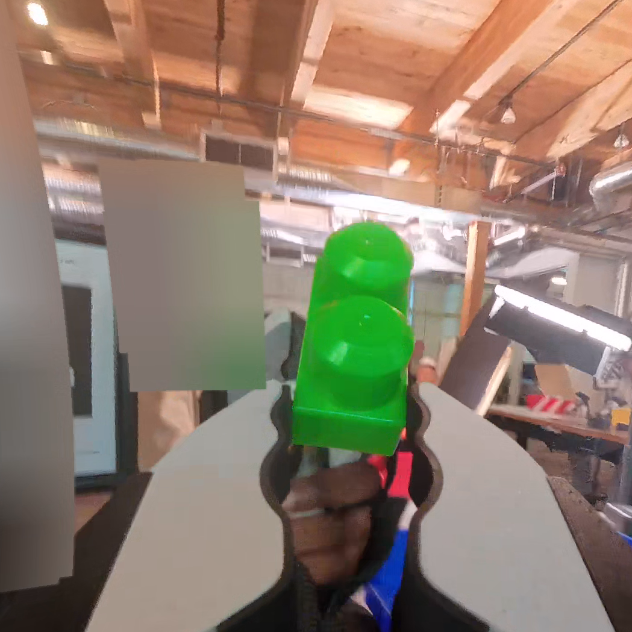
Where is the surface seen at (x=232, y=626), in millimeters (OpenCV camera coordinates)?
(-11, 43, 59)

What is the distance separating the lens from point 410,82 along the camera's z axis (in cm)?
471.6

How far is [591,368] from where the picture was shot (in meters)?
0.868

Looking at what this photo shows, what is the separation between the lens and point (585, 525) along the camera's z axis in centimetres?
7.3

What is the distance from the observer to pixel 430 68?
4477 mm

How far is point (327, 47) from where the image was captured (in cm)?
436.8

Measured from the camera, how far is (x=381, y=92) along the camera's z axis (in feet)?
16.169

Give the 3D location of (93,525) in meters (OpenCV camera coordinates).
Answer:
(-0.037, 0.036, 0.078)

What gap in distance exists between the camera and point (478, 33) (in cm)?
393.4

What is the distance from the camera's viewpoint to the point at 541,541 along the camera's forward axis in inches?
2.77

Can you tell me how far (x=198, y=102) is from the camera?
5.223 metres

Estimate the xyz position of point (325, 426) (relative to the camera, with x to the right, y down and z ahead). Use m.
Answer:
(0.003, 0.032, 0.130)
